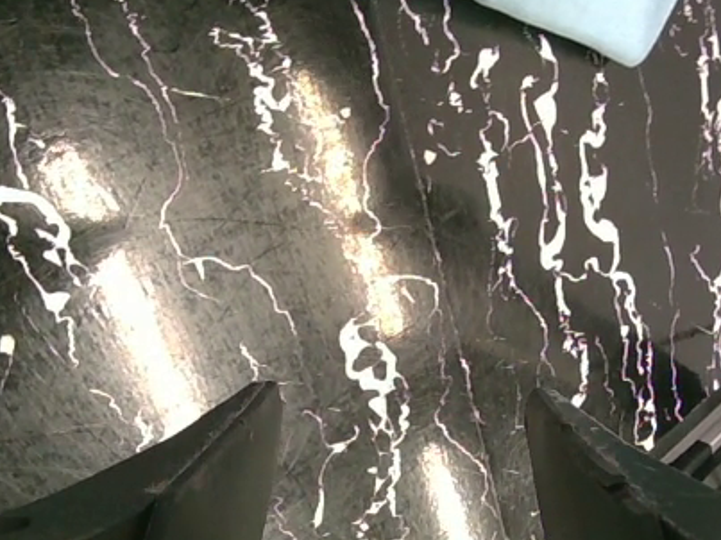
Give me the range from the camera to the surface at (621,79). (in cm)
39.0 cm
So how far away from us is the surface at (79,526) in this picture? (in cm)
7.2 cm
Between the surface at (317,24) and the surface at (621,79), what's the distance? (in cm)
19.6 cm
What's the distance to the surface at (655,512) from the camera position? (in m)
0.078 m
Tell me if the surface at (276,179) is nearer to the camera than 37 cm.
yes
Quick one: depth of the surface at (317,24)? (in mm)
283 mm
